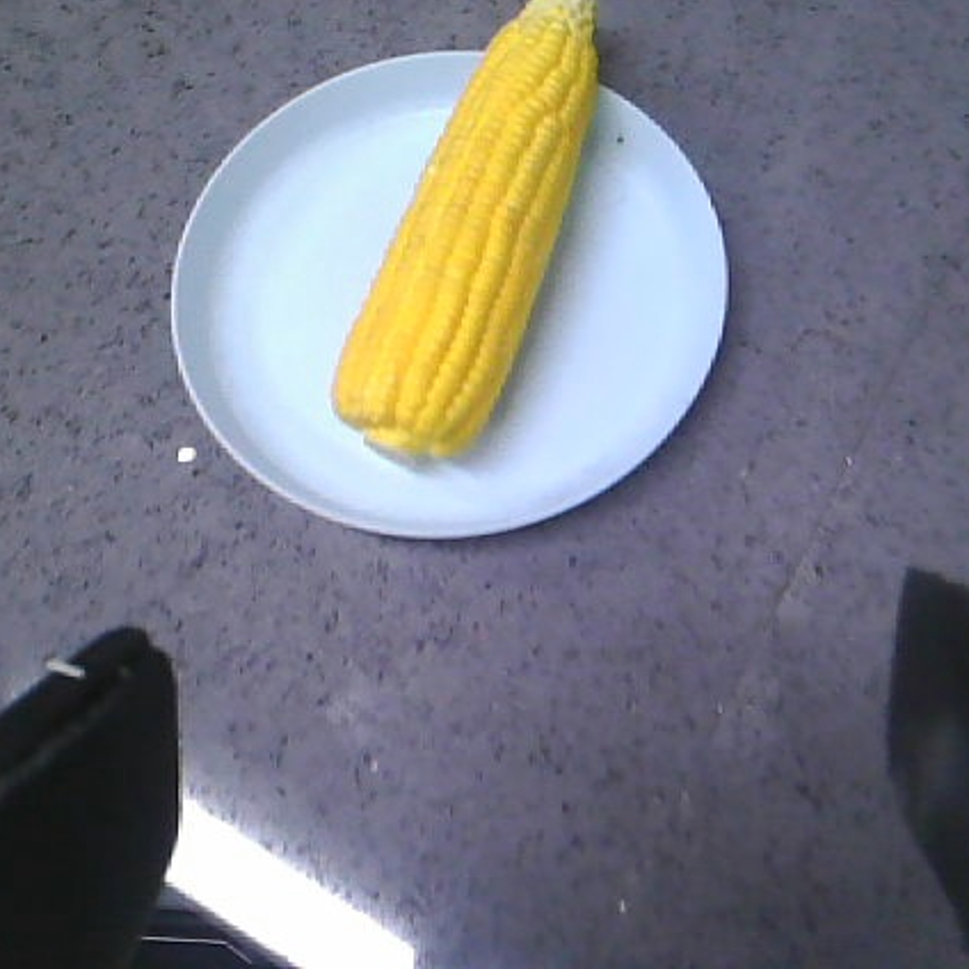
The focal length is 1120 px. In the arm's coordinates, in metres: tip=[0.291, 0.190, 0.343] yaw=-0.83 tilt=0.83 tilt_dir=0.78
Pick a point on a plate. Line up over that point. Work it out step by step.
Plate: at (293, 220)
Going straight down, the gripper lands at: (588, 870)
Offset right in the image ≈ -0.094 m
Offset up in the image ≈ 0.214 m
Image right, in the arm's axes = (cos(yaw), sin(yaw)) = (cos(-0.83), sin(-0.83)) = (0.675, -0.738)
Image up, in the arm's axes = (-sin(yaw), cos(yaw)) = (0.738, 0.675)
Move = offset right × image right + offset up × image up = -0.094 × (0.675, -0.738) + 0.214 × (0.738, 0.675) = (0.094, 0.214) m
New position = tip + move = (0.291, 0.190) + (0.094, 0.214) = (0.385, 0.404) m
Distance to move = √(0.094² + 0.214²) = 0.234 m
Already lined up (within 0.02 m)? 0.234 ≥ 0.02, so no
